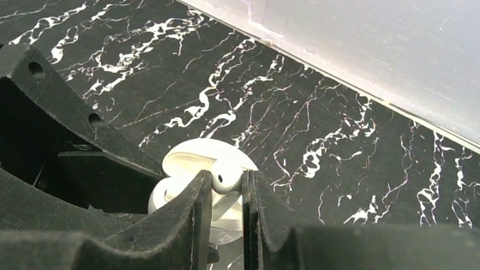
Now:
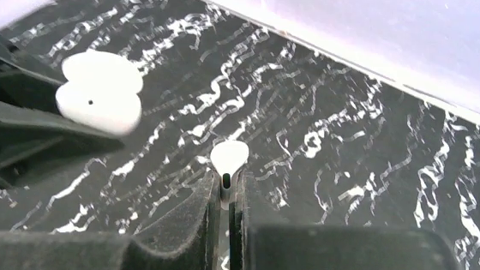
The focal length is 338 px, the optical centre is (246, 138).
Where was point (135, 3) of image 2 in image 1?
[107, 1]
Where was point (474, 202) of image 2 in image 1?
[470, 224]
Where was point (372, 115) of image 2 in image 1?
[366, 134]
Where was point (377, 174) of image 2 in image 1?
[378, 196]
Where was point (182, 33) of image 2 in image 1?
[162, 36]
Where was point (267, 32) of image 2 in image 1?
[253, 42]
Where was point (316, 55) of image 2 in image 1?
[305, 69]
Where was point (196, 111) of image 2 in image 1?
[184, 124]
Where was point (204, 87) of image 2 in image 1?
[191, 98]
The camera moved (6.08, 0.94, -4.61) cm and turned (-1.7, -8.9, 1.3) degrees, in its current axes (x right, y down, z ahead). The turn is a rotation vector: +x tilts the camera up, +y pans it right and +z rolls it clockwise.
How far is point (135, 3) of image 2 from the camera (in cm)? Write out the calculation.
Same point in image 1: (107, 1)
Lens distortion: small
Corrected for the turn = (107, 1) rotated by (1.7, 8.9, -1.3) degrees = (161, -1)
Disparity in x = 161 - 135 = 26 px
Pixels from centre = 161 - 246 = -85 px
Depth = (focal length * move right - pixels from centre * move ahead) / disparity = (338 * 6.08 - (-85) * (-4.61)) / 26 = (2055.04 - 391.85) / 26 = 1663.19 / 26 = 64.0 cm
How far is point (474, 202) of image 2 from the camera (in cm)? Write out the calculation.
Same point in image 1: (470, 224)
Lens distortion: small
Corrected for the turn = (470, 224) rotated by (1.7, 8.9, -1.3) degrees = (555, 217)
Disparity in x = 555 - 474 = 81 px
Pixels from centre = 555 - 246 = 309 px
Depth = (focal length * move right - pixels from centre * move ahead) / disparity = (338 * 6.08 - 309 * (-4.61)) / 81 = (2055.04 - (-1424.49)) / 81 = 3479.53 / 81 = 43.0 cm
